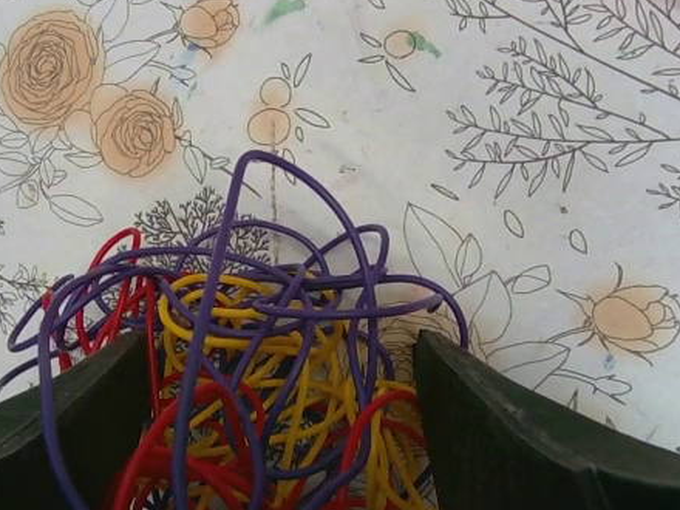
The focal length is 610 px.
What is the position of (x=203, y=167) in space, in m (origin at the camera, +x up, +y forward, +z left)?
(0.025, 0.174, 0.040)

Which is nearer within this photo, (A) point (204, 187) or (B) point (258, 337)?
(B) point (258, 337)

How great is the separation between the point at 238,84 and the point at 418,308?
0.083m

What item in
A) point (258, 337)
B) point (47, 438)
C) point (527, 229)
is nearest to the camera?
point (47, 438)

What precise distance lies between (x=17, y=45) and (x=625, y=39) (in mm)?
181

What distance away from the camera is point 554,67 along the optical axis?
15.8 cm

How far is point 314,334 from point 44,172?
0.108m

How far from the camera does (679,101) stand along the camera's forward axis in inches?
5.96

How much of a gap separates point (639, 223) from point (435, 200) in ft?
0.157

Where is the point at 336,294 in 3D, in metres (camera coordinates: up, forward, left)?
(-0.010, 0.155, 0.001)

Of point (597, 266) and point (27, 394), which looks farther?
point (597, 266)

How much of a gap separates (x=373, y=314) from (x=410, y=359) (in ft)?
0.076

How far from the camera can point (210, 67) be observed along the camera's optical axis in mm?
178

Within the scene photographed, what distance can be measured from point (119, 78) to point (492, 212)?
0.388 ft

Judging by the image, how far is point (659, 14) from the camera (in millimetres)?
155

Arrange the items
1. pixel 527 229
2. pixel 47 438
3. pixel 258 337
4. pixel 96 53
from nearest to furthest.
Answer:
pixel 47 438, pixel 258 337, pixel 527 229, pixel 96 53

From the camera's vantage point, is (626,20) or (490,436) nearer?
(490,436)

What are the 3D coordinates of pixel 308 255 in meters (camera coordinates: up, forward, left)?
(0.000, 0.165, 0.009)

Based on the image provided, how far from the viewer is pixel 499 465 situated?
0.092 m

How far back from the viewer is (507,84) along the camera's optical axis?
160 millimetres

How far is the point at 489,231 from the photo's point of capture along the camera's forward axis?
15.7 cm

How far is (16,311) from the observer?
7.16 inches

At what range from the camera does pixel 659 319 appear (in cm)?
14.7
